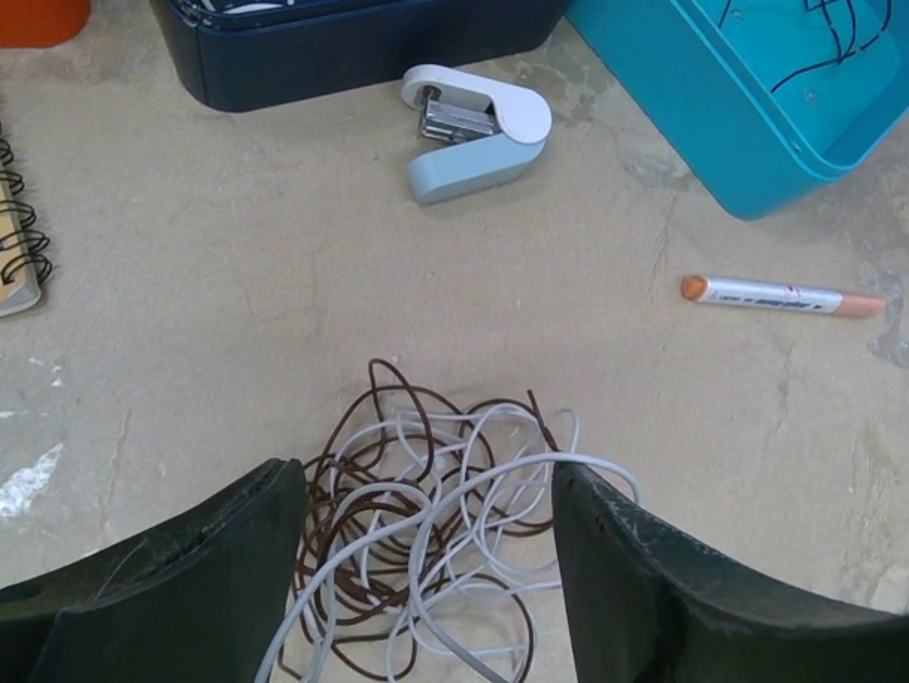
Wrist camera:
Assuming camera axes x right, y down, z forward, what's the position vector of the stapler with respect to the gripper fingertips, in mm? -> (18, -134, 133)
